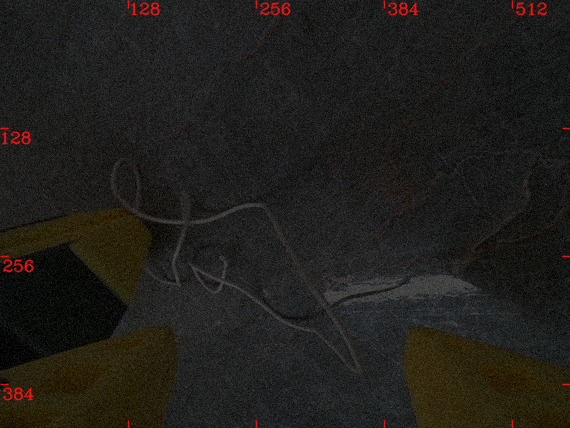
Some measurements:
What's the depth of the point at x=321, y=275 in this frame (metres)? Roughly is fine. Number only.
0.14

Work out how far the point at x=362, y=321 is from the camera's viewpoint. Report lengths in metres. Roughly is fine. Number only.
0.13

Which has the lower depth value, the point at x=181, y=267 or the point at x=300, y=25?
point at x=300, y=25

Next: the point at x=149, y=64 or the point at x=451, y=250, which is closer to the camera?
point at x=451, y=250

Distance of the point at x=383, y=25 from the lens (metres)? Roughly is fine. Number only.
0.10

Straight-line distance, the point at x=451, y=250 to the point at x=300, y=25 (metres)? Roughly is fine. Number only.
0.08

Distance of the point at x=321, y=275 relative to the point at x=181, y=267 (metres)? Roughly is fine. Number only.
0.08

